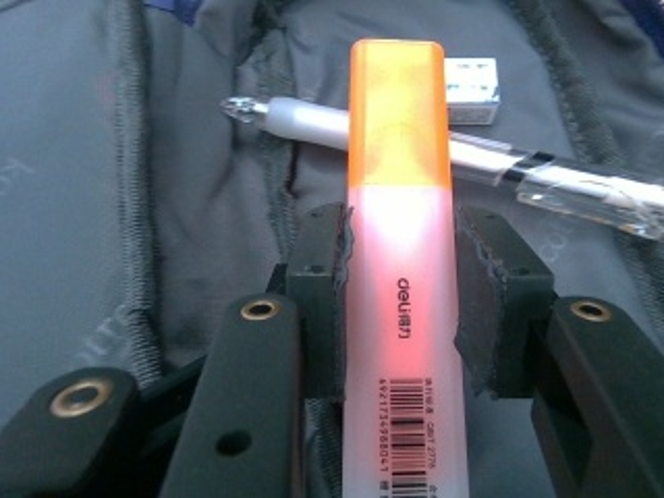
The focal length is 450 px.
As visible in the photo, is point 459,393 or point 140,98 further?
point 140,98

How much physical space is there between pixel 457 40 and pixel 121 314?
12.9 cm

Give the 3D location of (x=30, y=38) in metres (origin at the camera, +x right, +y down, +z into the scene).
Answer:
(-0.081, -0.057, 0.129)

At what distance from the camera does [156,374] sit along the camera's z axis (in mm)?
93

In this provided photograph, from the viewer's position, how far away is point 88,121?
4.49 inches

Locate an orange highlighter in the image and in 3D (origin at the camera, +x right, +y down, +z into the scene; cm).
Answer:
(399, 208), at (1.4, -0.8, 9.0)

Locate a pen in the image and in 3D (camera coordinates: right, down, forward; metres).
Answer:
(511,177), at (0.048, -0.019, 0.117)

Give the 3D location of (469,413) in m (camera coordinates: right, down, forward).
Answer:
(0.034, 0.041, 0.108)

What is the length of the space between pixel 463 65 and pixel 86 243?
0.370 ft

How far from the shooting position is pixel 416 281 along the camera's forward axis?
86 mm

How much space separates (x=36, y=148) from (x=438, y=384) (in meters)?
0.110

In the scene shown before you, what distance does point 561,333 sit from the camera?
0.066 meters

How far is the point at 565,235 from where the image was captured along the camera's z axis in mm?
121

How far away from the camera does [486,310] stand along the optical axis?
7.8cm

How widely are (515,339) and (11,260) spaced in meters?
0.111

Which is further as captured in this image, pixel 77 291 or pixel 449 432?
pixel 77 291

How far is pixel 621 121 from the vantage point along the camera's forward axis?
5.08 inches

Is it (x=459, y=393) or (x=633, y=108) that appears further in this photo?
(x=633, y=108)

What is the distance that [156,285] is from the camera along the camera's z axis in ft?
0.334
